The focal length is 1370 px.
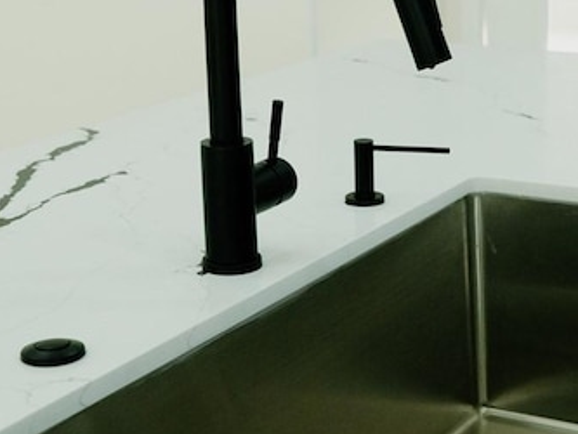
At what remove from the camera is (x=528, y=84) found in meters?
1.84

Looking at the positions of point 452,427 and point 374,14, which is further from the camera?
point 374,14

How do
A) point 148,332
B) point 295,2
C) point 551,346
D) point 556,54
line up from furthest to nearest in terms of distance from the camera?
point 295,2 > point 556,54 > point 551,346 > point 148,332

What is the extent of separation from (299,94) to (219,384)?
0.81 m

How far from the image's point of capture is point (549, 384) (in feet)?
4.66

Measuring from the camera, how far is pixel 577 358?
1.41 m

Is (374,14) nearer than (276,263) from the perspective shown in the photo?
No

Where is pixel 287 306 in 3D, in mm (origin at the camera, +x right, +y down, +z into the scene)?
(-1, 75, 1152)

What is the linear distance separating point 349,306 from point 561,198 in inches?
10.7

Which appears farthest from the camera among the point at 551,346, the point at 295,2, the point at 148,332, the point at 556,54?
the point at 295,2

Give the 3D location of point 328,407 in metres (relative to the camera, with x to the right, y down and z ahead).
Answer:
(0.04, 0.17, 1.23)

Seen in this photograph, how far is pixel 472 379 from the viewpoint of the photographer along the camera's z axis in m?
1.45

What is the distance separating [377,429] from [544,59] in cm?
87

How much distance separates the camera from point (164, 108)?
1.81 meters

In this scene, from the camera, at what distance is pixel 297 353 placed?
3.87 feet

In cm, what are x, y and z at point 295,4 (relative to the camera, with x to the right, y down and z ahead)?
(2, -56, 362)

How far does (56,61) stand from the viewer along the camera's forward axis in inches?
147

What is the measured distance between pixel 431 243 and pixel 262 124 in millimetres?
374

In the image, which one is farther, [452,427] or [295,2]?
[295,2]

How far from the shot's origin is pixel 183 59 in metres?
3.71

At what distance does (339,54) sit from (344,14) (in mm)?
1726

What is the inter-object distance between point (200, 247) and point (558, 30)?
9.71ft

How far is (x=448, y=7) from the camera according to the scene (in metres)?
4.15
